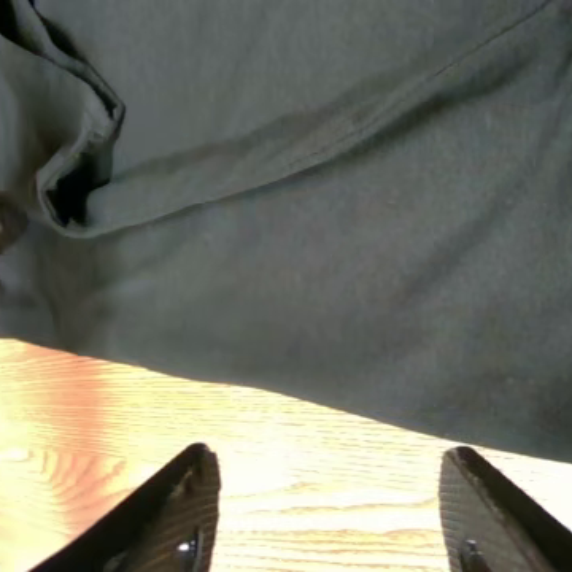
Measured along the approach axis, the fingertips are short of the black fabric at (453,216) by 9.6 cm.
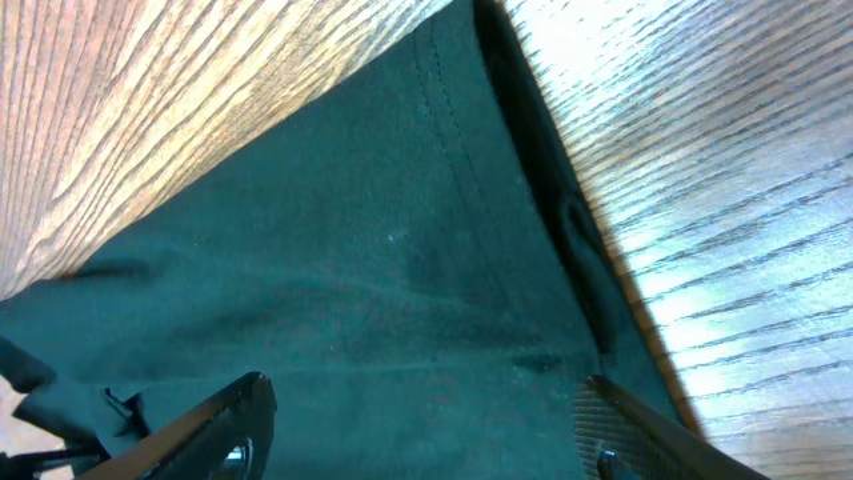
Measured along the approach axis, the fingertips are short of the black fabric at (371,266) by 7.9 cm.
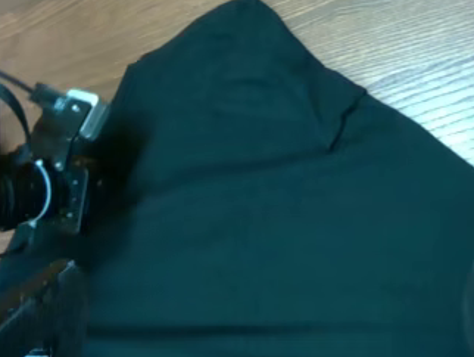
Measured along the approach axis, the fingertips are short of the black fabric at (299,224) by 32.1 cm.
